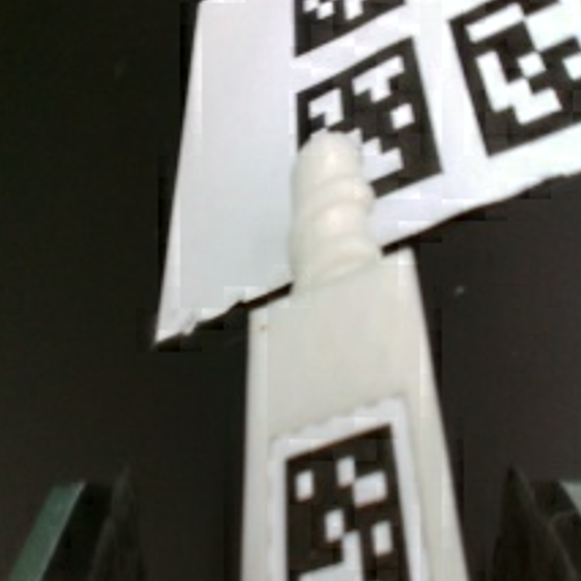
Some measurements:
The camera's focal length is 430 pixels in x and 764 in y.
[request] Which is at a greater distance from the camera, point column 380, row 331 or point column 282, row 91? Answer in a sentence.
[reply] Comparing how far point column 380, row 331 and point column 282, row 91 are from the camera, the farther is point column 282, row 91.
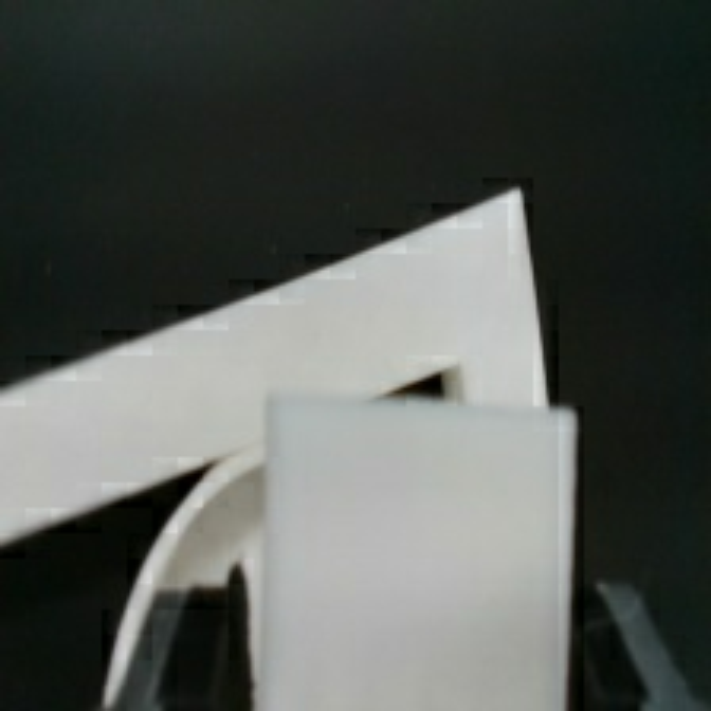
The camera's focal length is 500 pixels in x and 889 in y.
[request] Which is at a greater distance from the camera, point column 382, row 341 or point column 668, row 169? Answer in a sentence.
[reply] Comparing how far point column 382, row 341 and point column 668, row 169 are from the camera, the farther is point column 668, row 169.
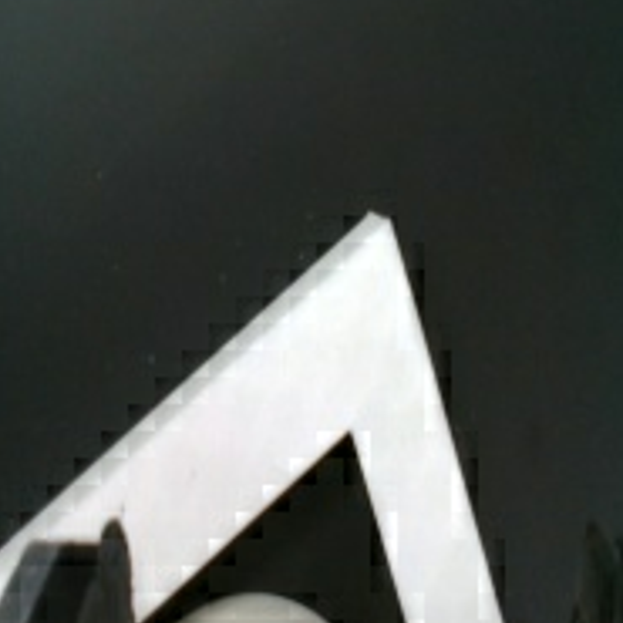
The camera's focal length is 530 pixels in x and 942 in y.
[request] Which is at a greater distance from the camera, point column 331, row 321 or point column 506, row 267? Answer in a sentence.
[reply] Comparing how far point column 331, row 321 and point column 506, row 267 are from the camera, the farther is point column 506, row 267.
